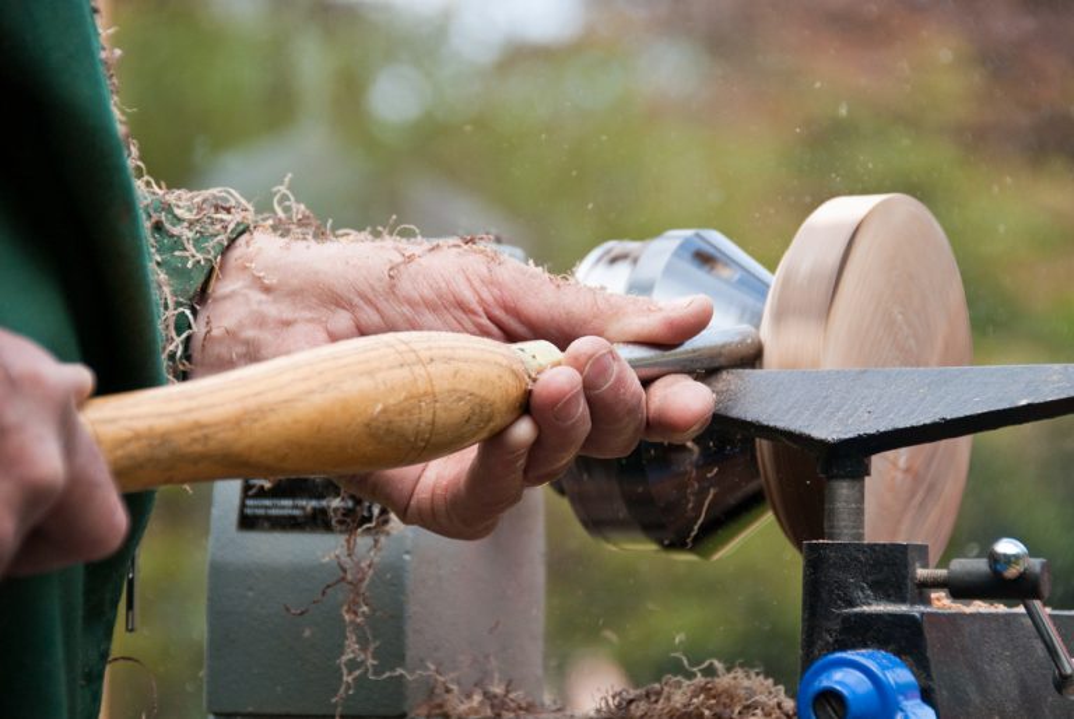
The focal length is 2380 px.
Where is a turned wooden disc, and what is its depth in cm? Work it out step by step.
Location: (870, 323)
Edge pixels: (864, 197), (876, 539)
Apparent span = sqrt((876 - 864)^2 + (539 - 197)^2) = 342 px
Physical span ≈ 12.5 cm
Distance from the camera = focal length * physical span / apparent span = 2380 * 12.5 / 342 = 87.0 cm
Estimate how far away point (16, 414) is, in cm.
53.8
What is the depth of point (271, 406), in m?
0.601
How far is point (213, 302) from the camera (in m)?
0.846
